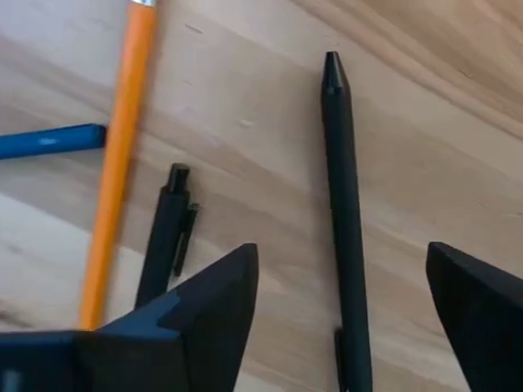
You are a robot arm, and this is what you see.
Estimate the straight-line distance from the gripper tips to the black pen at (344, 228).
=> 20 mm
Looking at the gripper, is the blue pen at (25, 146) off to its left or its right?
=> Left
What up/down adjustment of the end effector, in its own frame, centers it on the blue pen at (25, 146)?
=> Up by 31 mm
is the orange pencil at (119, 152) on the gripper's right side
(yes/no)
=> No
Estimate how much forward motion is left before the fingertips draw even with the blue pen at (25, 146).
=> 20 mm
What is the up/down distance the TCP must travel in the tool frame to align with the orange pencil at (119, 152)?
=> Up by 28 mm
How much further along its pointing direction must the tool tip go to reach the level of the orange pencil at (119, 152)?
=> 21 mm
